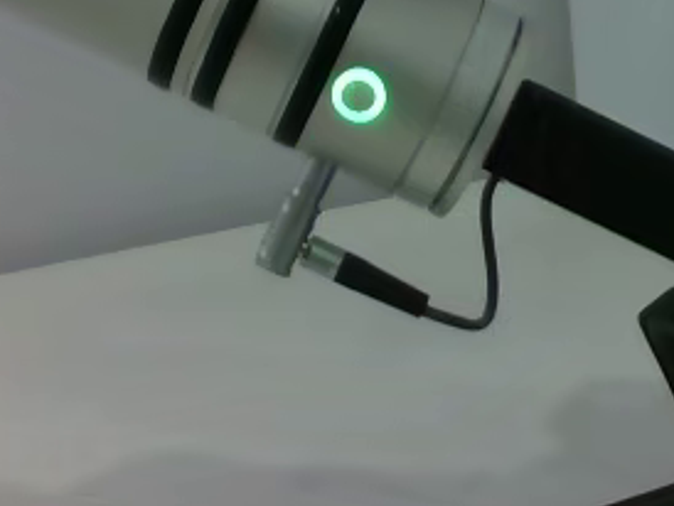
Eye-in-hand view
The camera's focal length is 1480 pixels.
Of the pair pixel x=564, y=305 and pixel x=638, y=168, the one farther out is pixel x=564, y=305.
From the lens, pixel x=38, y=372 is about 0.63m away.
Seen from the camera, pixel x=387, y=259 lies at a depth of 0.75m.
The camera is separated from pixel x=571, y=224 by 0.79m.
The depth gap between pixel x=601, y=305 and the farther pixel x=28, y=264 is 0.14m.
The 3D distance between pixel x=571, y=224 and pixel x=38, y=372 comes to 0.30m.
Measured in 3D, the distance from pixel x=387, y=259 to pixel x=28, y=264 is 0.19m.
